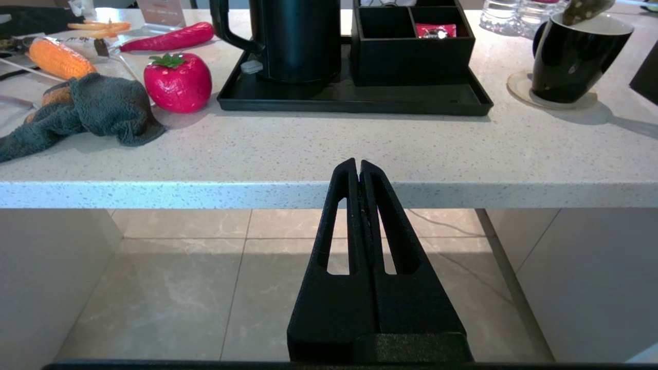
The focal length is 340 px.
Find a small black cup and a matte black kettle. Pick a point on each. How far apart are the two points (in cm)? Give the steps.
Small black cup: pixel (576, 57), depth ≈ 41.7 cm
Matte black kettle: pixel (295, 38), depth ≈ 46.4 cm
Offset in the image plane ≈ 35.9 cm
Depth offset = 46.4 - 41.7 = 4.7 cm
Total distance = √(offset in the image plane² + depth offset²) = √(35.9² + 4.7²) = 36.2 cm
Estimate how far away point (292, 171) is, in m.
0.356
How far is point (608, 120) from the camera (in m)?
0.434
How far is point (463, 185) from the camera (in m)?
0.348
